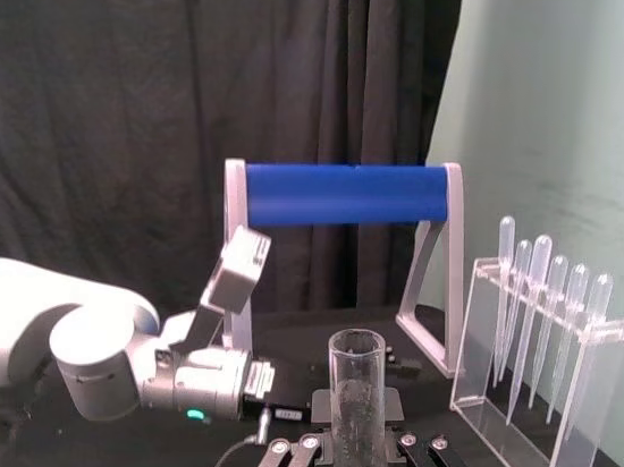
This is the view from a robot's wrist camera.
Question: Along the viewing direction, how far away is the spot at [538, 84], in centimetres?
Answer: ~91.8 cm

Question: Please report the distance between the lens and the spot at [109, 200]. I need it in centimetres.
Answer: ~115.6 cm

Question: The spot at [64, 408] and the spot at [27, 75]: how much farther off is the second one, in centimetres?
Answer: ~56.6 cm

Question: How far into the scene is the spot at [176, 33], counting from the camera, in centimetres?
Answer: ~106.2 cm

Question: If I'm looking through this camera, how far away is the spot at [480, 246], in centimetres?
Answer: ~113.9 cm

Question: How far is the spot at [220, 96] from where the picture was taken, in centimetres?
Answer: ~111.2 cm

